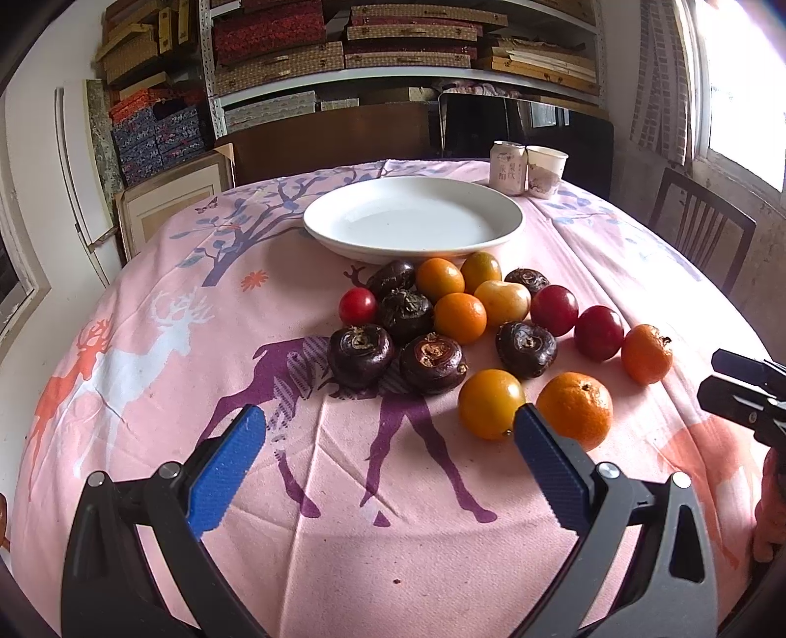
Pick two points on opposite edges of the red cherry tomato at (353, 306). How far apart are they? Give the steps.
Physical size ≈ 2.9 cm
Edge pixels: (338, 306), (378, 306)
Apparent size = 378 − 338 = 40 px
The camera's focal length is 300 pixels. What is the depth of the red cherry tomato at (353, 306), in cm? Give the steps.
Distance from the camera = focal length × physical size ÷ apparent size = 300 × 2.9 ÷ 40 = 21.8 cm
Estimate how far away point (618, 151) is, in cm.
103.0
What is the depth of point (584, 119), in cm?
96.2
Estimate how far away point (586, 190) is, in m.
1.184
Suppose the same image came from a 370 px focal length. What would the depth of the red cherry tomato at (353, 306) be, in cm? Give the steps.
Distance from the camera = focal length × physical size ÷ apparent size = 370 × 2.9 ÷ 40 = 26.8 cm
